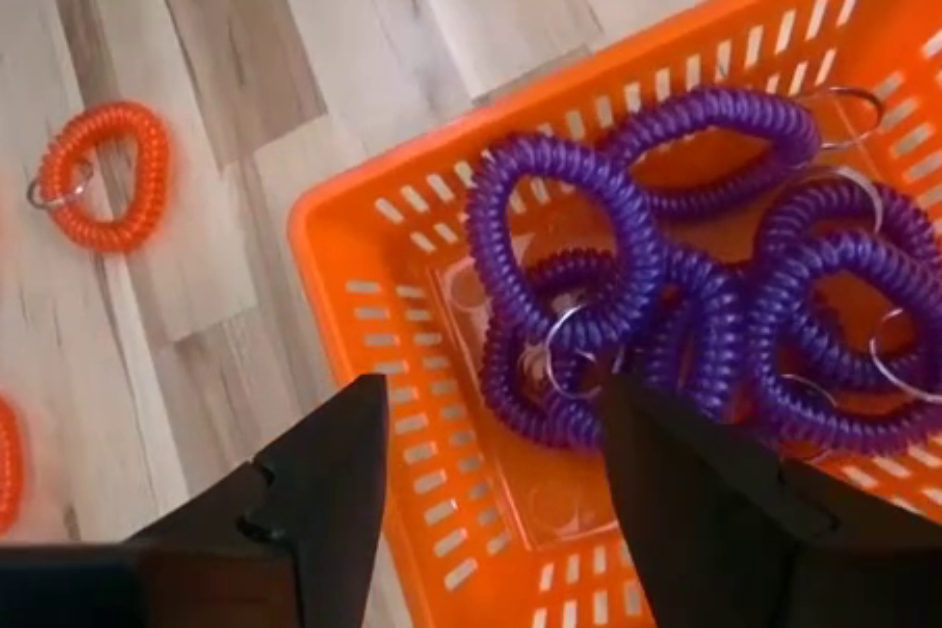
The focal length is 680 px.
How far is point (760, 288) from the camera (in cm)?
15.0
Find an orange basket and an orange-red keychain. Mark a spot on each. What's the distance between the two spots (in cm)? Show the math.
Orange basket: pixel (911, 13), depth ≈ 14.5 cm
Orange-red keychain: pixel (117, 119), depth ≈ 23.7 cm
Difference in the image plane ≈ 21.7 cm
Depth difference = 23.7 - 14.5 = 9.2 cm
Straight-line distance = sqrt(difference in the image plane^2 + depth difference^2) = sqrt(21.7^2 + 9.2^2) = 23.6 cm
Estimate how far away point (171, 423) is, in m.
0.223
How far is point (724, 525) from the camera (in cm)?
6.8
